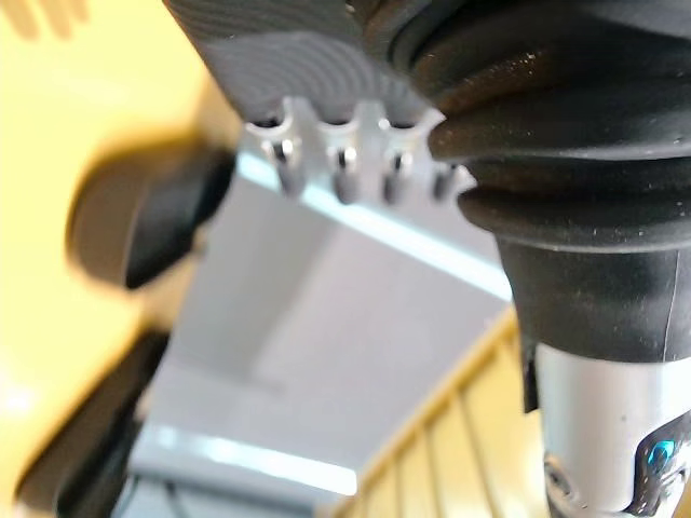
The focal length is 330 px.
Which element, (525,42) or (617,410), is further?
(617,410)

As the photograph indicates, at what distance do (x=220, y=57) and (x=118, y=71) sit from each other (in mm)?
172

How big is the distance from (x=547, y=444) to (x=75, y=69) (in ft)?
0.875

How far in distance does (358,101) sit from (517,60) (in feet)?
0.176

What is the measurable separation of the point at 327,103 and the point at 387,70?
2.7 cm

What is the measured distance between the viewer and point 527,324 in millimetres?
91

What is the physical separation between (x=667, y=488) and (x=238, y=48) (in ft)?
0.598

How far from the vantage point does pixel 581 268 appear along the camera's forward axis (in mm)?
74

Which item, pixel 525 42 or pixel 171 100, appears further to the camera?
pixel 171 100

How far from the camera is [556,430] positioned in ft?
0.310

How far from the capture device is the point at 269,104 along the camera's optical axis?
0.103m

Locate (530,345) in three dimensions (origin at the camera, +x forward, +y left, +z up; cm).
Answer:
(9.3, -4.9, -2.2)

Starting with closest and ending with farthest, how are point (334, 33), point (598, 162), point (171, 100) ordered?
point (598, 162)
point (334, 33)
point (171, 100)

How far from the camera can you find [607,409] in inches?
3.30

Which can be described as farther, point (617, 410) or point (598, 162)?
point (617, 410)

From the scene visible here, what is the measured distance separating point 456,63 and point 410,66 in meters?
0.012

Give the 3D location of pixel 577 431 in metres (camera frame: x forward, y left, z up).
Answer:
(0.090, -0.060, -0.044)

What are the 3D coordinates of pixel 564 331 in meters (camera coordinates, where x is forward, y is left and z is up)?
(0.084, -0.053, -0.016)

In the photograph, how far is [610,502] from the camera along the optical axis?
10.3cm

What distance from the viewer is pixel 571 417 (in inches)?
3.52

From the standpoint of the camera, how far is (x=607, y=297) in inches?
2.95

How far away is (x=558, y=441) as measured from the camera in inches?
3.78

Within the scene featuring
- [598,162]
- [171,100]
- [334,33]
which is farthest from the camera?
[171,100]
